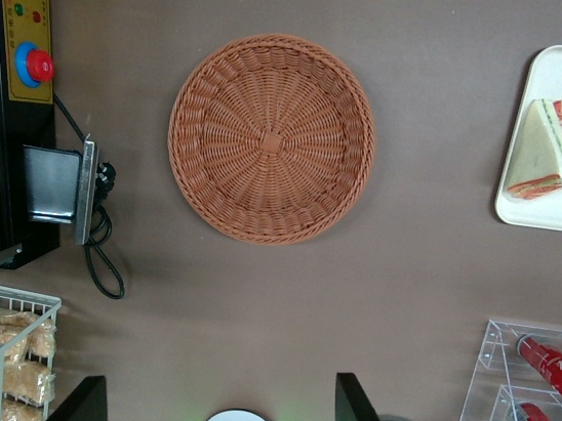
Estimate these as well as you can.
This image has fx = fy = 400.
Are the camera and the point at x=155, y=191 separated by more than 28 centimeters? Yes
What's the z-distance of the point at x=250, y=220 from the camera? 61.9 centimeters
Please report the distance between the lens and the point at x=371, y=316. 67.5 centimeters
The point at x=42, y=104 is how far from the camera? 58.3 centimeters
